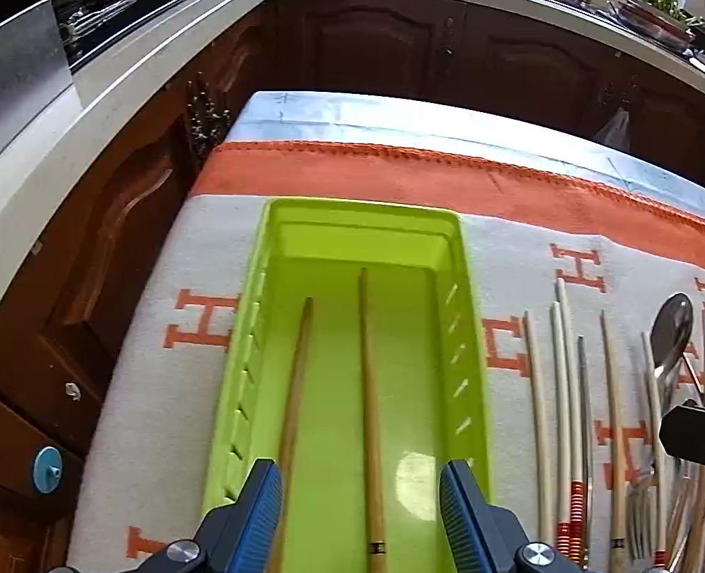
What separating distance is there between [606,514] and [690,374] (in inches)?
5.82

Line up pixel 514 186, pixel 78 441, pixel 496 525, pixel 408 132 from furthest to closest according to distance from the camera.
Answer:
pixel 408 132
pixel 514 186
pixel 78 441
pixel 496 525

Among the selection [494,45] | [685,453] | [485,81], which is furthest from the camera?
[485,81]

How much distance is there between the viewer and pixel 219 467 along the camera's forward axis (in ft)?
0.506

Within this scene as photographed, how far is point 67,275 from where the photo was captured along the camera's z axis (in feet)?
0.910

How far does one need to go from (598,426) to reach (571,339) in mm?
62

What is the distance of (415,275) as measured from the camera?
0.281 metres

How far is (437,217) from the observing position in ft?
0.850

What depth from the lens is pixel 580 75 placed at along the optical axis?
2.458 ft

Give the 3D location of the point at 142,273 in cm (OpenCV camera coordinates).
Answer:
(-21.4, -2.0, 40.5)

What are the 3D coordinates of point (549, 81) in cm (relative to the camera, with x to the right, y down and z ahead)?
(41.0, -45.9, 77.7)

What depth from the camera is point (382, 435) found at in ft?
0.691

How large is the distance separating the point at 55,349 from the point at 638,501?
0.414m

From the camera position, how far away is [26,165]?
20.4 centimetres

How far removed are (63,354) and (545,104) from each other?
0.957m

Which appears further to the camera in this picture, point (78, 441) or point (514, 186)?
point (514, 186)

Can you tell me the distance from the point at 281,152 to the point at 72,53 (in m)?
0.263

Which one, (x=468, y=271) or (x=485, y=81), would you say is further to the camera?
(x=485, y=81)

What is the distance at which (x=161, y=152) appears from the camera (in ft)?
1.384

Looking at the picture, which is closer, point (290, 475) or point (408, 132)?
point (290, 475)

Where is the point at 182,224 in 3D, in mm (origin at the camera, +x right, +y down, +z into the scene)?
(-127, -51, 307)

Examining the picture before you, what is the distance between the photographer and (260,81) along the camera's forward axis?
0.722 m

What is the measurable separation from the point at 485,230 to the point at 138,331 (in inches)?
10.13
